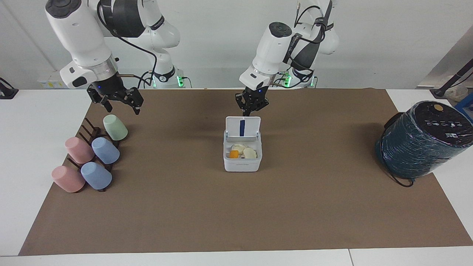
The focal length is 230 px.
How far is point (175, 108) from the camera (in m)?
1.159
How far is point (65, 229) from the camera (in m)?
0.807
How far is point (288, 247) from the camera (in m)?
0.788
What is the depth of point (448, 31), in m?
1.722
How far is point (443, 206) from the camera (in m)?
0.897
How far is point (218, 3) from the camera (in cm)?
147.9
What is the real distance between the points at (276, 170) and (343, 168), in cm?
29.1
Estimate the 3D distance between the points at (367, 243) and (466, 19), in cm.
189.6
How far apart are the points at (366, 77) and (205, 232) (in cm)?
197.8
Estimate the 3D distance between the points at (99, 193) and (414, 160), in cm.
121.6
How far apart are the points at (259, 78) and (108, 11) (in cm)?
42.6
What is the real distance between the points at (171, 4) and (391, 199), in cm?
161.8
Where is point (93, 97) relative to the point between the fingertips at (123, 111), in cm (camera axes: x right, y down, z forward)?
-5.9, -3.5, -6.4
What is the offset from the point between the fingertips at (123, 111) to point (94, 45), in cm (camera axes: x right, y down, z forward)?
4.4, -12.6, -22.6
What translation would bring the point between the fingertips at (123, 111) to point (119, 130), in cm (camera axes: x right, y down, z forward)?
-13.8, 6.0, 24.3
